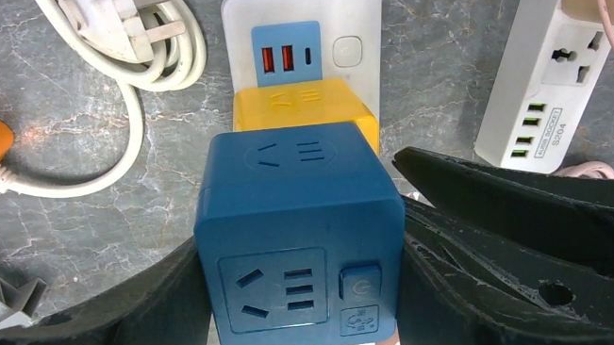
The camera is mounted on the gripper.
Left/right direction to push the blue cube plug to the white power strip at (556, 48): right.
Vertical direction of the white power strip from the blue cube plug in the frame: up
